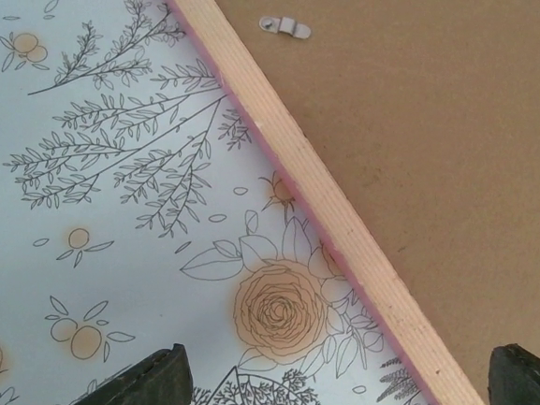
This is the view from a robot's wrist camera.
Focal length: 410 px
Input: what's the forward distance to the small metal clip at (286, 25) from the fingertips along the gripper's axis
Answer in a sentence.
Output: Along the tool axis, the small metal clip at (286, 25) sits beyond the tool tip by 5.3 in.
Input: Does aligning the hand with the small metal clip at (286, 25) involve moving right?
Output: no
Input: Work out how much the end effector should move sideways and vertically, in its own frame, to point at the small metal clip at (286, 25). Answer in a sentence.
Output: It's 0.9 in to the left and 3.0 in up in the gripper's frame.
